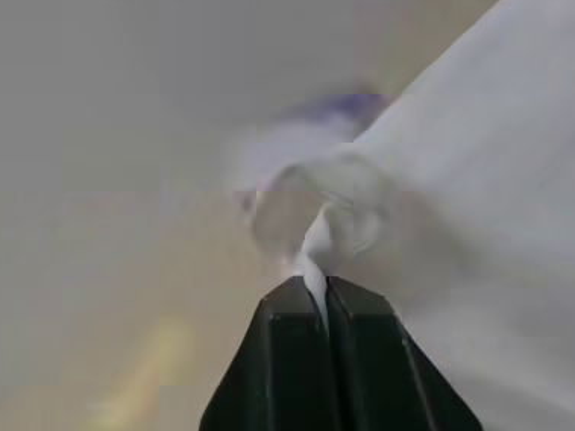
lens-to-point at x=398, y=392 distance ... 65 mm.
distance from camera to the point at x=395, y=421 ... 62 mm.
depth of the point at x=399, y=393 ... 65 mm.
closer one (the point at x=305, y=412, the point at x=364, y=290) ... The point at x=305, y=412.
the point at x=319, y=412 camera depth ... 63 mm.
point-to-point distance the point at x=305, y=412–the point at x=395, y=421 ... 9 mm.
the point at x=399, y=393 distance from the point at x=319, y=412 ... 9 mm.
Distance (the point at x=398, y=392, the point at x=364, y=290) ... 24 mm.
